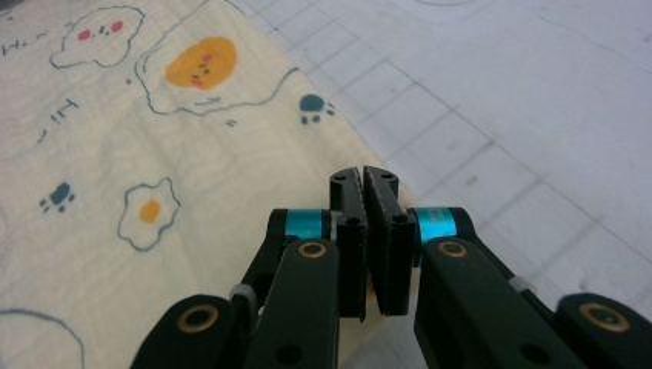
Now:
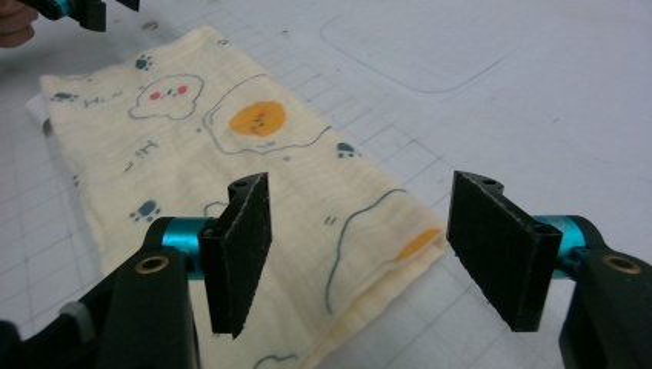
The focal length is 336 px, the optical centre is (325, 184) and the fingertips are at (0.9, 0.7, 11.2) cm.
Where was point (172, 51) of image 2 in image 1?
out of view
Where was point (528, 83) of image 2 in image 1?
out of view
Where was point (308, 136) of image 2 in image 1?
[263, 87]
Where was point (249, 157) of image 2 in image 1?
[185, 120]
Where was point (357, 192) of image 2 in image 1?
[322, 179]
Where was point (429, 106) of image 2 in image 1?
[443, 28]
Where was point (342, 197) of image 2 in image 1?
[301, 187]
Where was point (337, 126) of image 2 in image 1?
[309, 66]
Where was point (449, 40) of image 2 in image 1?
out of view
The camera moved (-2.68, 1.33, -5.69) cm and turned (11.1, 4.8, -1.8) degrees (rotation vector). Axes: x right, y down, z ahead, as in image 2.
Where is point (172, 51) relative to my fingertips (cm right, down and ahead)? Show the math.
In image 1: out of view, so can't triangulate
Depth: about 28.0 cm
Right of the camera = (x - centre x) * depth / focal length = (172 - 325) * 28.0 / 336 = -12.8 cm
Down from the camera = (y - centre y) * depth / focal length = (51 - 184) * 28.0 / 336 = -11.1 cm
From the fingertips = (right, down, depth) - fingertips = (-12.8, -11.1, 28.0) - (0.9, 0.7, 11.2) = (-13.7, -11.8, 16.8) cm
Between the fingers? no
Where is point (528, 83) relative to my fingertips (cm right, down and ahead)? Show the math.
In image 1: out of view, so can't triangulate
Depth: about 21.9 cm
Right of the camera: about 13.4 cm
Down from the camera: about -6.6 cm
From the fingertips = (right, down, depth) - fingertips = (13.4, -6.6, 21.9) - (0.9, 0.7, 11.2) = (12.5, -7.3, 10.7) cm
Between the fingers? no
